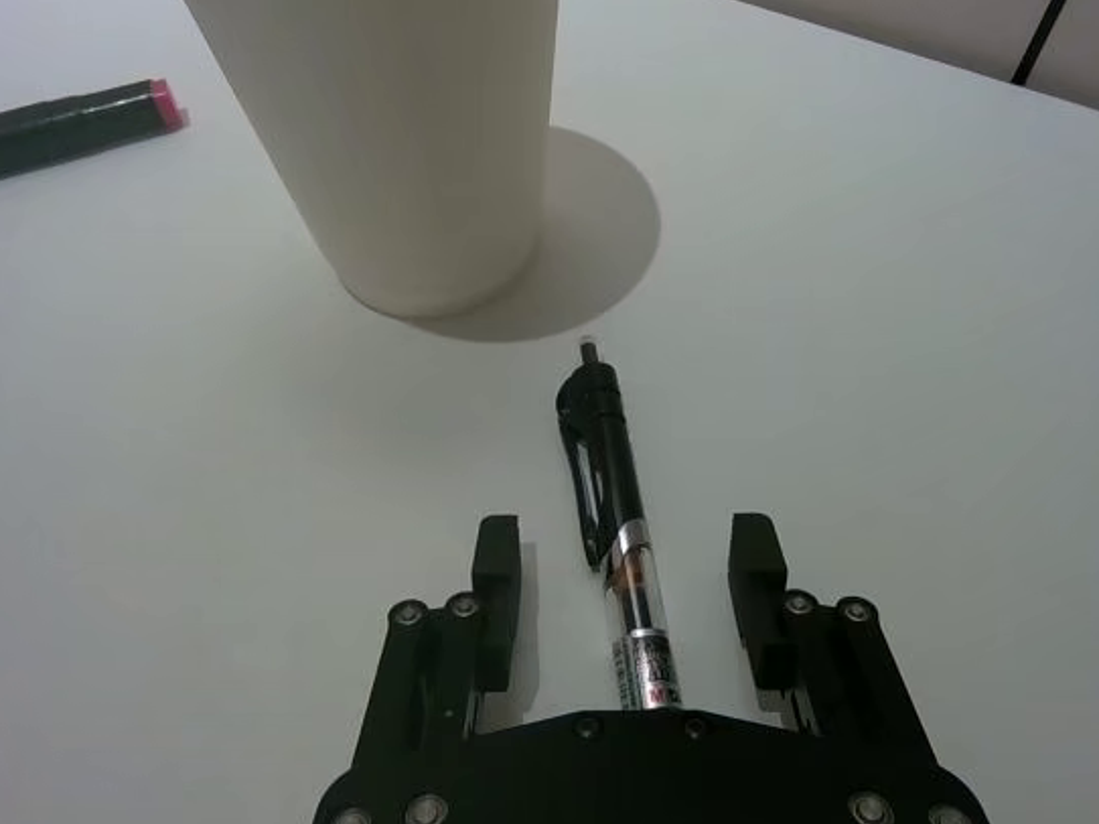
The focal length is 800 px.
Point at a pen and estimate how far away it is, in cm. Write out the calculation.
Pixel: (593, 419)
Edge pixels: (582, 534), (646, 521)
Size in the image = sqrt((646 - 582)^2 + (534 - 521)^2) = 65 px
True size ≈ 1.5 cm
Distance = focal length * true size / size in the image = 800 * 1.5 / 65 = 18.5 cm
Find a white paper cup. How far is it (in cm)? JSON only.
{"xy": [376, 23], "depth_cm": 14.4}
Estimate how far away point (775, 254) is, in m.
0.24
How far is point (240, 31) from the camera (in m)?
0.15
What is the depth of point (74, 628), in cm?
17.6
